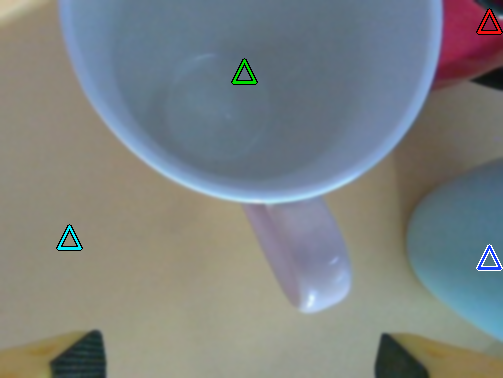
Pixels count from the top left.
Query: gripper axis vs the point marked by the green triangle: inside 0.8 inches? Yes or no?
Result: No
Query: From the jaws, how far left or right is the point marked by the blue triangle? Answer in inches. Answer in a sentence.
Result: I'd say 3.3 inches to the right.
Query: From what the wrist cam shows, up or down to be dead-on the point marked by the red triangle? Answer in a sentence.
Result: Nudge it up.
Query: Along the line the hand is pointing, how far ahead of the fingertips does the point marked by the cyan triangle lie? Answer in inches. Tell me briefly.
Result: Close to 2.8 inches.
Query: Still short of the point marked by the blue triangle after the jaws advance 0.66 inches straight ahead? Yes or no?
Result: Yes
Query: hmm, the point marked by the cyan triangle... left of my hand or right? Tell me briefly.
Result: Easy: left.
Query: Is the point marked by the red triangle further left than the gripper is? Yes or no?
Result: No
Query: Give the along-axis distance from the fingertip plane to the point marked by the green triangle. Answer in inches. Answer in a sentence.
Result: The point marked by the green triangle is 4.4 inches ahead.
